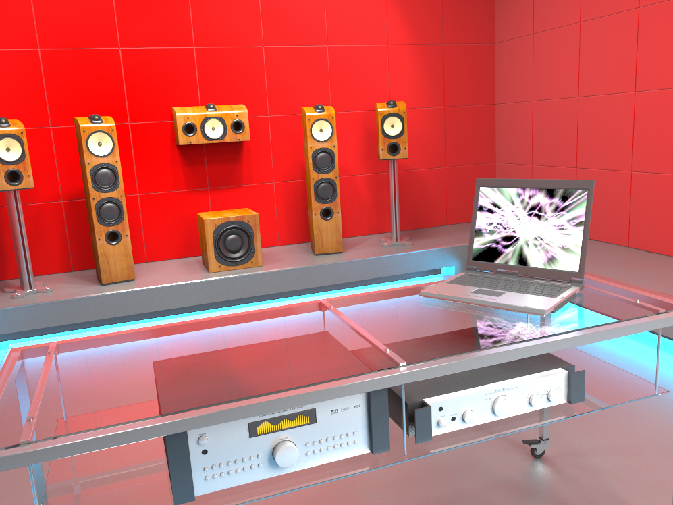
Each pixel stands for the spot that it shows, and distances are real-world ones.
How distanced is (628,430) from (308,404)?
1.60 meters

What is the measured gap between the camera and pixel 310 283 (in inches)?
158

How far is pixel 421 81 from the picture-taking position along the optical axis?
16.0ft

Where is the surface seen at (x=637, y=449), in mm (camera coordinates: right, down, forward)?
(1039, 681, 2065)

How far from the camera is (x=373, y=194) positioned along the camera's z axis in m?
4.91

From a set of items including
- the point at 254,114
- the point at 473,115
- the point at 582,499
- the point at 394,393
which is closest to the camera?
the point at 394,393

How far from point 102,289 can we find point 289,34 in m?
2.28

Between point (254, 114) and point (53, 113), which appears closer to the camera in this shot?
point (53, 113)

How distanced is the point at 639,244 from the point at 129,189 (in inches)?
137

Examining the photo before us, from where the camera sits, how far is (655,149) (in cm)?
368

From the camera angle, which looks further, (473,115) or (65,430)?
(473,115)

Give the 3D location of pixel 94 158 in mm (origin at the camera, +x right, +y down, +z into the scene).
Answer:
(-1467, -566, 3625)

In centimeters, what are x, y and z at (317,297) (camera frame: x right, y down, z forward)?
(-5, 12, 166)

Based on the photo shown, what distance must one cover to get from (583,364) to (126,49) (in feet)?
12.0

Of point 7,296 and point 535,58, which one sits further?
point 535,58

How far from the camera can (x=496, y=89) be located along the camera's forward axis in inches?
201

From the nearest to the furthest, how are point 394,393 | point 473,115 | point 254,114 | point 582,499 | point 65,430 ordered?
point 65,430 < point 394,393 < point 582,499 < point 254,114 < point 473,115

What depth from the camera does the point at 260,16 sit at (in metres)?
4.35

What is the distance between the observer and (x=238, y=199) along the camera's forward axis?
14.9 ft

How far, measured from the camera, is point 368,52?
468 cm

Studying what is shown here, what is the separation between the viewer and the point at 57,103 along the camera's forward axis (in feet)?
13.1

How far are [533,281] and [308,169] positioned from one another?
2753 millimetres

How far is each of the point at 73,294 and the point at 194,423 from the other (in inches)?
114
